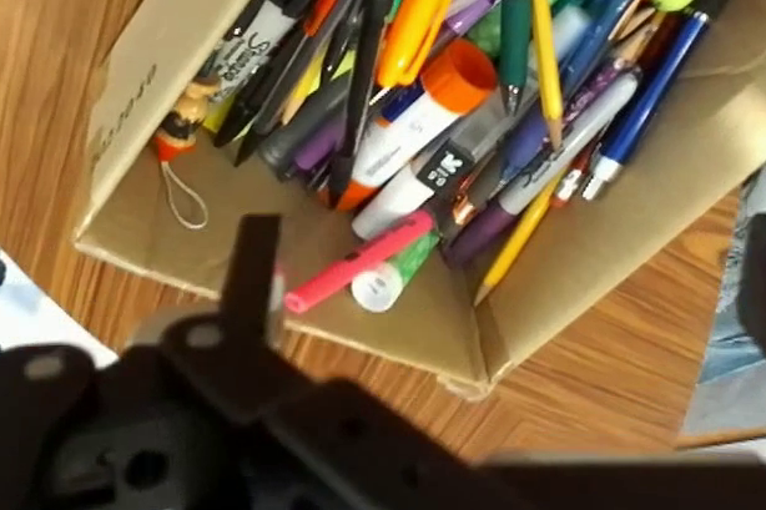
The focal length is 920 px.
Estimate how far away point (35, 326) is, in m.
1.100
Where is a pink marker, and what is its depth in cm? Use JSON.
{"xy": [396, 238], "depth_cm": 40.0}
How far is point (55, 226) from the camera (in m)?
0.460
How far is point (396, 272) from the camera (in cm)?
41.4
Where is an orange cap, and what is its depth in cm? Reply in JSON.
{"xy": [457, 76], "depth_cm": 36.7}
